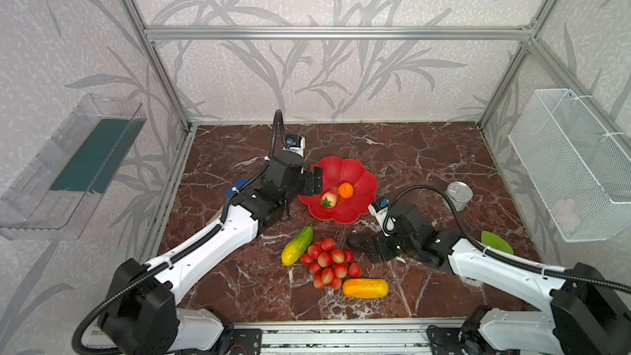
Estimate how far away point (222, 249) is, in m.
0.51
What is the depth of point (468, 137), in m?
1.20
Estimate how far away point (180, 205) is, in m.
1.01
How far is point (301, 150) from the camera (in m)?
0.74
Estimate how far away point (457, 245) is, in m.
0.60
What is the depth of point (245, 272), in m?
0.87
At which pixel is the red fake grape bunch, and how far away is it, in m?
(327, 265), 0.827 m
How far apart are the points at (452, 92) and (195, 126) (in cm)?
101.4
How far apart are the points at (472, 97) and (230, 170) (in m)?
0.95
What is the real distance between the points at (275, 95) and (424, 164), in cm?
60.3
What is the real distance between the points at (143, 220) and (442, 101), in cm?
114.3
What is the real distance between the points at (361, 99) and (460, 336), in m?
0.81
